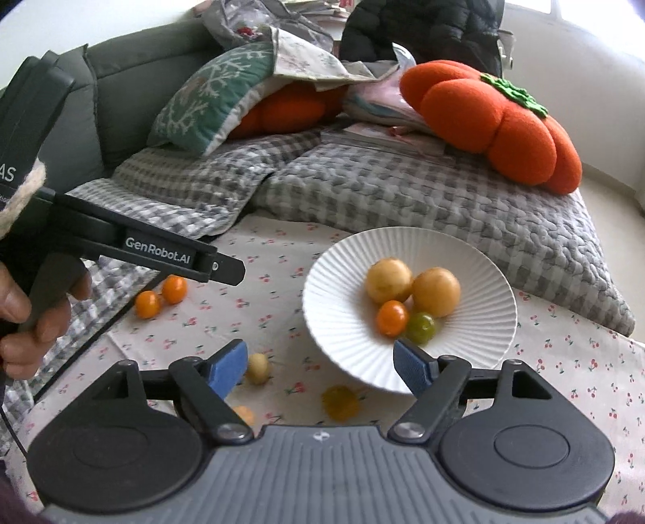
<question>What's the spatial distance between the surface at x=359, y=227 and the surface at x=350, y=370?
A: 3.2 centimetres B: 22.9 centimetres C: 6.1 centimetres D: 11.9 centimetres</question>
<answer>B: 22.9 centimetres</answer>
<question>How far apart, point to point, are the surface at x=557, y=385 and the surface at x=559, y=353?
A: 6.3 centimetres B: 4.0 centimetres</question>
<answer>B: 4.0 centimetres</answer>
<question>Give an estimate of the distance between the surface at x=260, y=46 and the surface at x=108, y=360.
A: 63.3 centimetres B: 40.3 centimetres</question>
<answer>A: 63.3 centimetres</answer>
